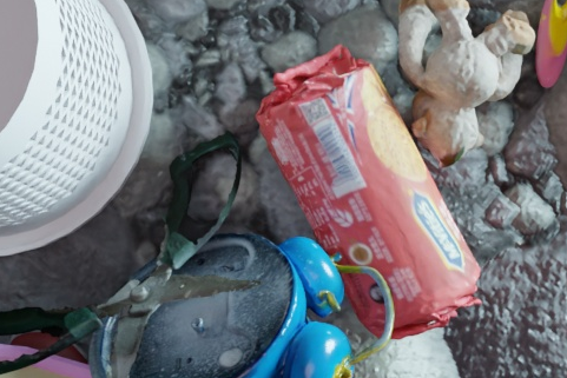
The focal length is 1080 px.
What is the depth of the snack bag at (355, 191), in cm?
62.8
